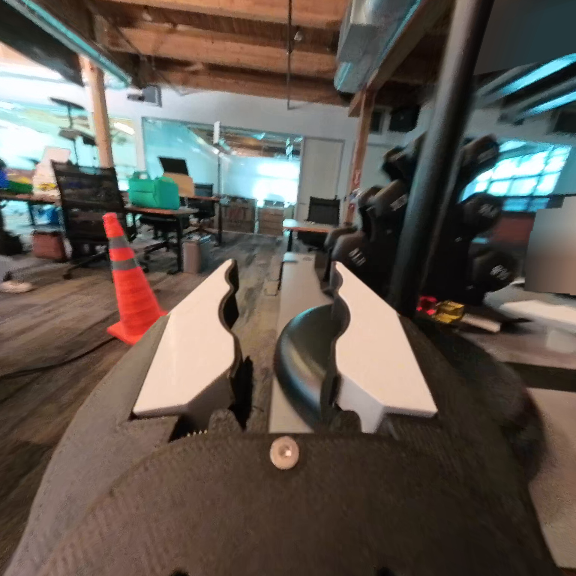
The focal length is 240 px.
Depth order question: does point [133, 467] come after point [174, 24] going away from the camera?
no

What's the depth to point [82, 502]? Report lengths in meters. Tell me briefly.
About 0.05 m.

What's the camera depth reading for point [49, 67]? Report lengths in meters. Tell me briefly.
Somewhere near 3.70 m.

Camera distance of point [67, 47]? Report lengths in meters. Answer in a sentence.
Point [67, 47] sits about 3.81 m away.

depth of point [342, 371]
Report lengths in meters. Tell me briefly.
Around 0.07 m.

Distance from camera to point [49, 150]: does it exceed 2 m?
yes

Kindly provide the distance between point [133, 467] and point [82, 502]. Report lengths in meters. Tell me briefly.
Estimated: 0.01 m.

